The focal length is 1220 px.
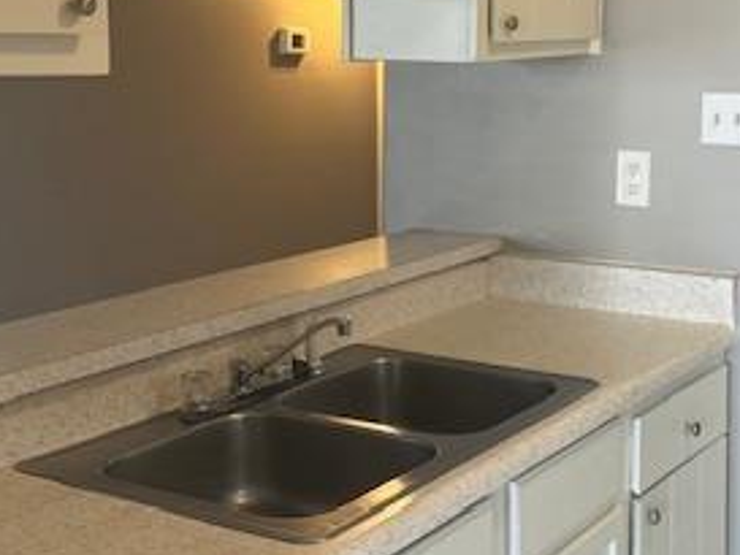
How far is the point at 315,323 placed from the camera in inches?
87.2

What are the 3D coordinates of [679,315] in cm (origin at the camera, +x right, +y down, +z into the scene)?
(66, 8, 257)

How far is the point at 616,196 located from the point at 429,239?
0.43 metres

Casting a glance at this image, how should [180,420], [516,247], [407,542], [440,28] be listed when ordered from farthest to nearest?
[516,247]
[440,28]
[180,420]
[407,542]

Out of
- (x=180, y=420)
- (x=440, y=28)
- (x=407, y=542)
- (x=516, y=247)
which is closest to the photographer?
(x=407, y=542)

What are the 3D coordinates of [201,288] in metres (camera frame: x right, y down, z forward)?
(-0.30, 0.02, 2.24)

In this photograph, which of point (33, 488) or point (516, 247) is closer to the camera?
point (33, 488)

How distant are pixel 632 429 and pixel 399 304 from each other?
0.57m

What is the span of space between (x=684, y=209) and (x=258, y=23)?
197 cm

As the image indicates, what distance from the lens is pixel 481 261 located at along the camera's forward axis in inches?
108

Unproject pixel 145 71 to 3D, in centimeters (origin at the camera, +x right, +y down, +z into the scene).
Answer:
(-69, -64, 378)

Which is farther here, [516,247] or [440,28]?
[516,247]

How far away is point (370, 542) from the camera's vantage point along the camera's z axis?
1.49m

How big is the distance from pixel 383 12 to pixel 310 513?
0.97 m

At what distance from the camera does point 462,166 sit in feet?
9.37

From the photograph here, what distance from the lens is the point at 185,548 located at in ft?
4.85

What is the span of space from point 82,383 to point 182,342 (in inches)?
7.2

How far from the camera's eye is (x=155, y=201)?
3917 millimetres

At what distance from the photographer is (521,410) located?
2.13 m

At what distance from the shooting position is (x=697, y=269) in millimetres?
2558

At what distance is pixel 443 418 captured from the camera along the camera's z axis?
2259 millimetres

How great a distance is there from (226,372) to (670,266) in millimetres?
1041

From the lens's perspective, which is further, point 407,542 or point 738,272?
point 738,272
